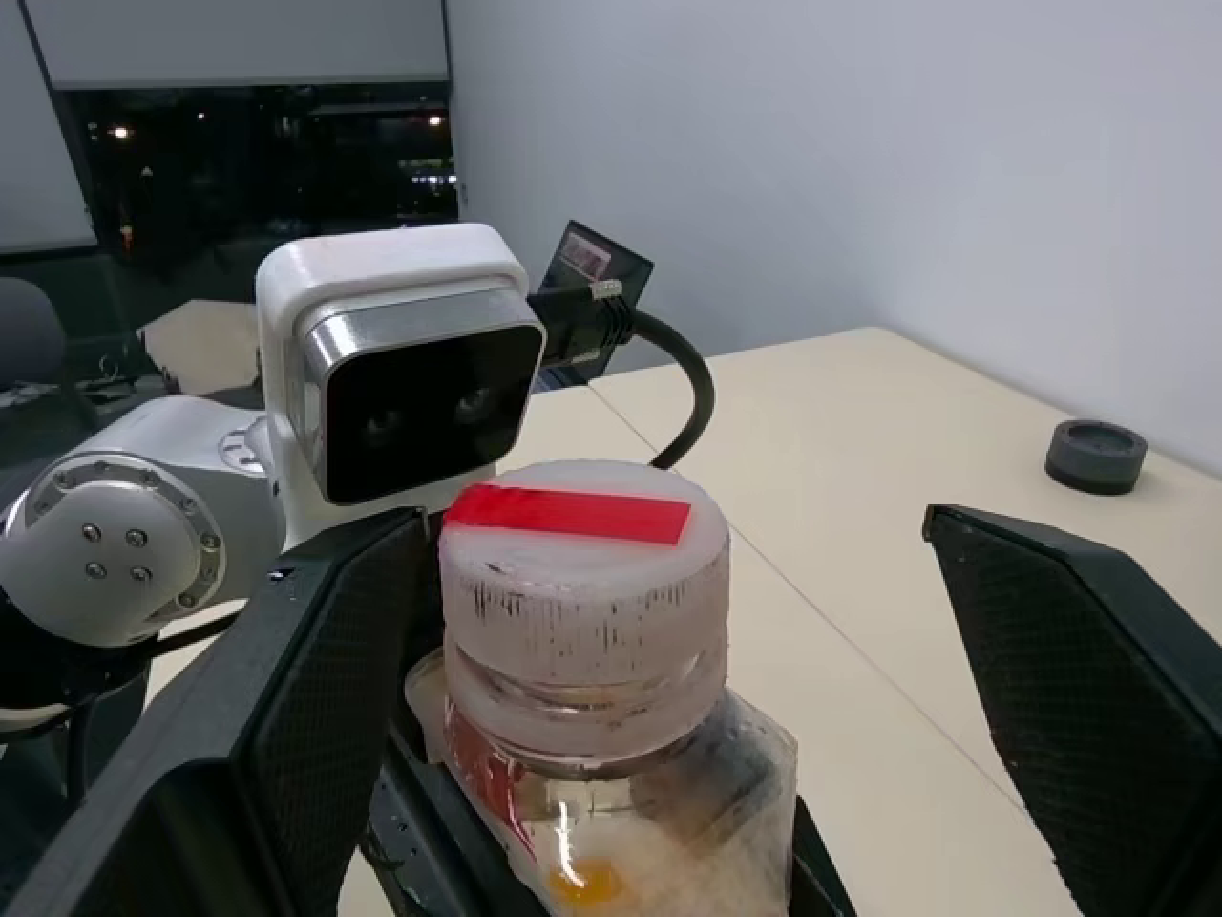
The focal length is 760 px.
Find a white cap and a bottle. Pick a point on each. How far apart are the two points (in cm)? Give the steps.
White cap: pixel (548, 610), depth ≈ 8.0 cm
Bottle: pixel (634, 788), depth ≈ 8.8 cm
Difference across the image ≈ 2.4 cm
Depth difference = 8.8 - 8.0 = 0.8 cm
Total distance = √(difference across the image² + depth difference²) = √(2.4² + 0.8²) = 2.5 cm
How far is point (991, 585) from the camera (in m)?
0.09
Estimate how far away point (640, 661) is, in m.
0.08
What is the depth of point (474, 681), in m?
0.09
